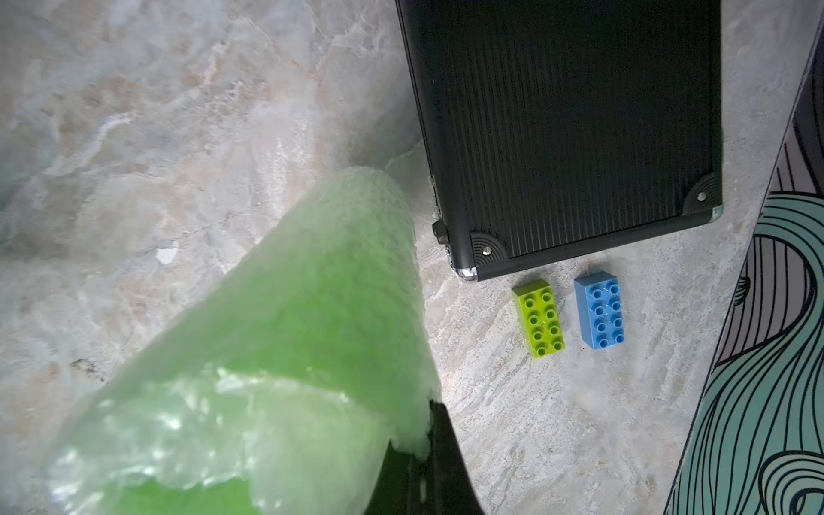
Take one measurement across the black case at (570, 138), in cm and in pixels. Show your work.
True size ~ 21.2 cm
Edge pixels: (423, 140), (721, 137)
Size in pixels = sqrt((721 - 423)**2 + (140 - 137)**2) = 298 px
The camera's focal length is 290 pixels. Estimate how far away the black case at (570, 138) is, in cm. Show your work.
Depth = focal length * true size / size in pixels = 290 * 21.2 / 298 = 20.6 cm
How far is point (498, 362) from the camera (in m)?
0.305
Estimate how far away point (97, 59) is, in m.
0.229
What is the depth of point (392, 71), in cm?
24.5
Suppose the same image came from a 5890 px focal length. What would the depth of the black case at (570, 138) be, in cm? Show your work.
Depth = focal length * true size / size in pixels = 5890 * 21.2 / 298 = 419.0 cm
